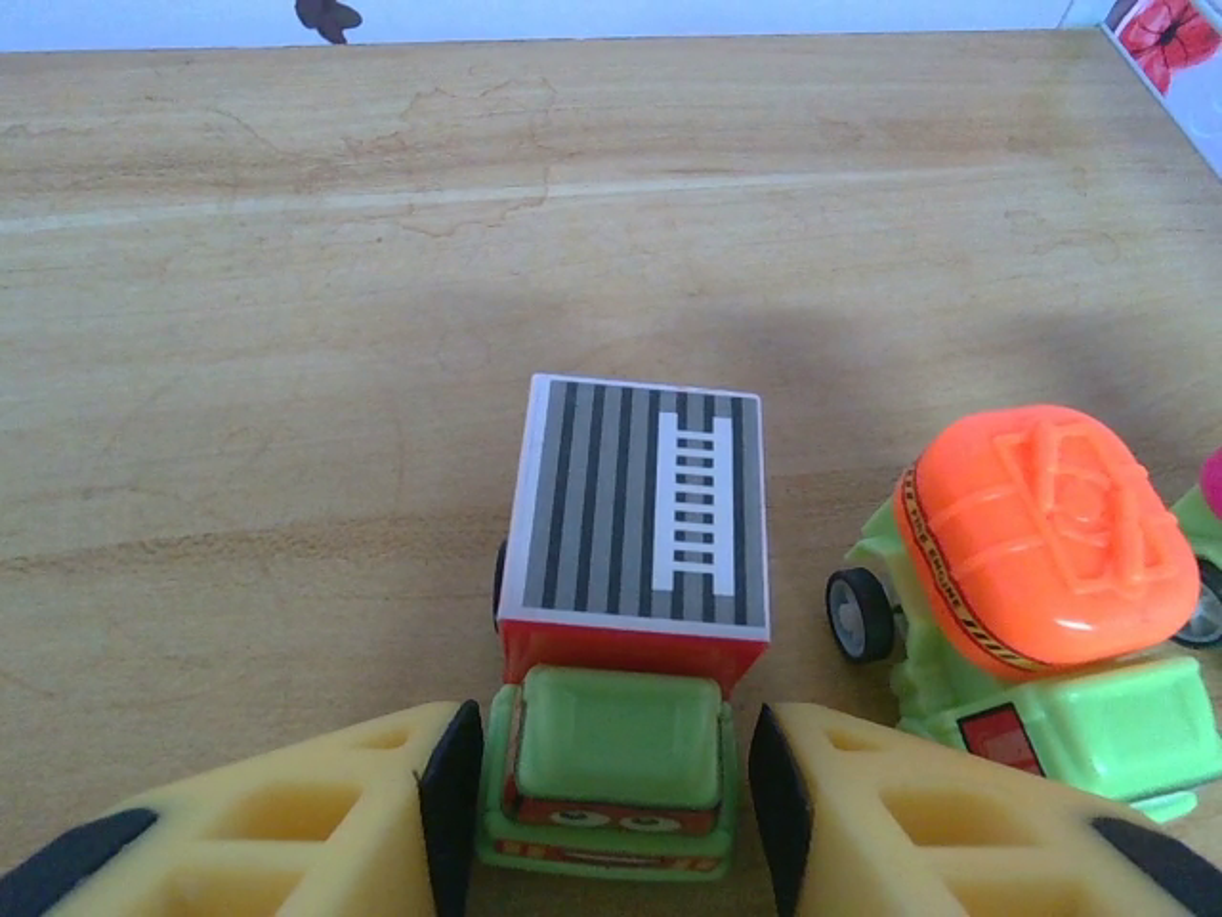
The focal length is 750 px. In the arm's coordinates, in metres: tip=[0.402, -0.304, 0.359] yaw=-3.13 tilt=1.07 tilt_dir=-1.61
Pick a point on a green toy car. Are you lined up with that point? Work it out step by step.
Green toy car: at (621, 652)
Going straight down, the gripper lands at: (619, 692)
Gap right in the image: about -0.001 m
Gap up in the image: about -0.002 m
Image right, in the arm's axes = (cos(yaw), sin(yaw)) = (cos(-3.13), sin(-3.13)) = (-1.000, -0.012)
Image up, in the arm's axes = (-sin(yaw), cos(yaw)) = (0.012, -1.000)
Move = gap right * image right + gap up * image up = -0.001 * (-1.000, -0.012) + (-0.002) * (0.012, -1.000) = (0.001, 0.002) m
Target = tip + move = (0.402, -0.304) + (0.001, 0.002) = (0.403, -0.302) m
Distance to move = sqrt(0.001^2 + 0.002^2) = 0.002 m
Lined up (within 0.02 m)? 0.002 < 0.02, so yes
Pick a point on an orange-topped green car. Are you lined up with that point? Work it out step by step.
Orange-topped green car: at (1041, 575)
Going straight down, the gripper lands at: (619, 692)
Gap right in the image: about 0.041 m
Gap up in the image: about 0.007 m
Image right, in the arm's axes = (cos(yaw), sin(yaw)) = (cos(-3.13), sin(-3.13)) = (-1.000, -0.012)
Image up, in the arm's axes = (-sin(yaw), cos(yaw)) = (0.012, -1.000)
Move = gap right * image right + gap up * image up = 0.041 * (-1.000, -0.012) + 0.007 * (0.012, -1.000) = (-0.041, -0.007) m
Target = tip + move = (0.402, -0.304) + (-0.041, -0.007) = (0.361, -0.311) m
Distance to move = sqrt((-0.041)^2 + (-0.007)^2) = 0.042 m
Lined up (within 0.02 m)? 0.042 >= 0.02, so no
